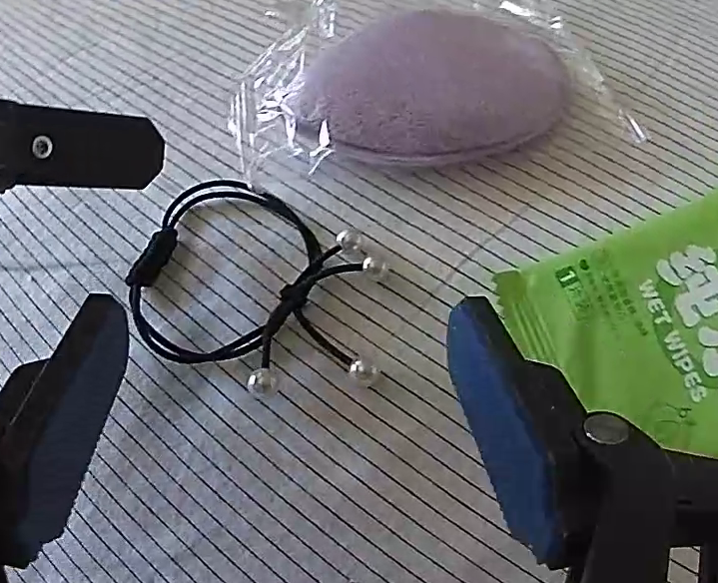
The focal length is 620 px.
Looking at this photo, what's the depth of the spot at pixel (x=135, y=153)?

~143 millimetres.

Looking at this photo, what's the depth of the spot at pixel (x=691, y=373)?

~143 millimetres.

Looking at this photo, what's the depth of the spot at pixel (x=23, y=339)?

~161 millimetres.

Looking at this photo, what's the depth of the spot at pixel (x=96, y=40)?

~222 millimetres.

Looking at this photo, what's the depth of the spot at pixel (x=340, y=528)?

~137 millimetres.

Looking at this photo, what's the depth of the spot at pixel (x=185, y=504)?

~141 millimetres.

